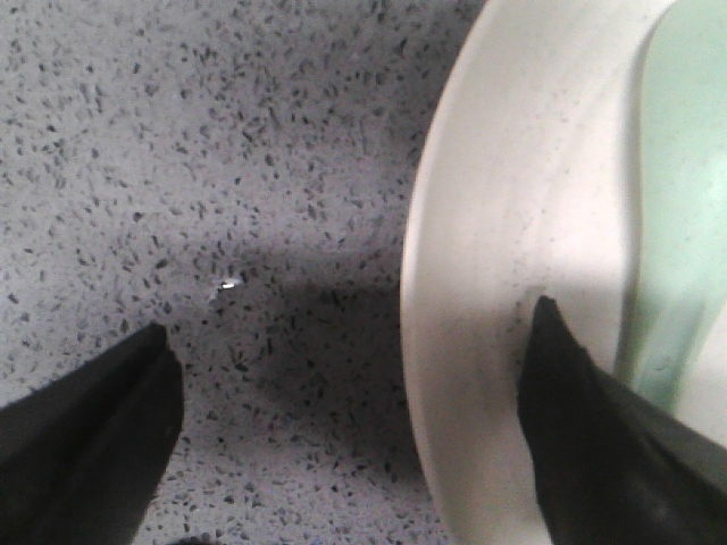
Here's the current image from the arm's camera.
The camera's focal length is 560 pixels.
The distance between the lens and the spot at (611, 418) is 3.2 inches.
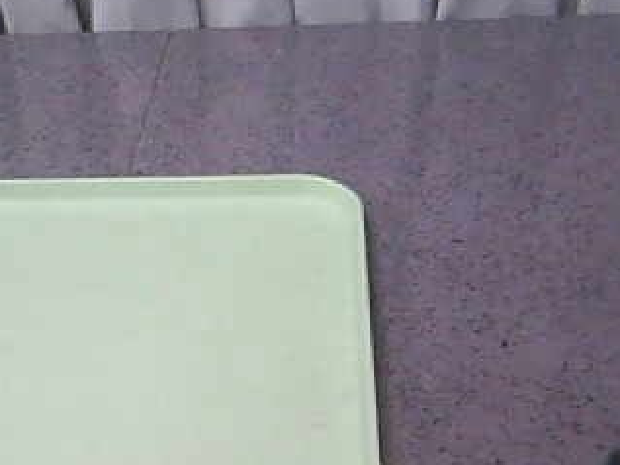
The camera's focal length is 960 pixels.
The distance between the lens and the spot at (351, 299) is 17.2 inches.
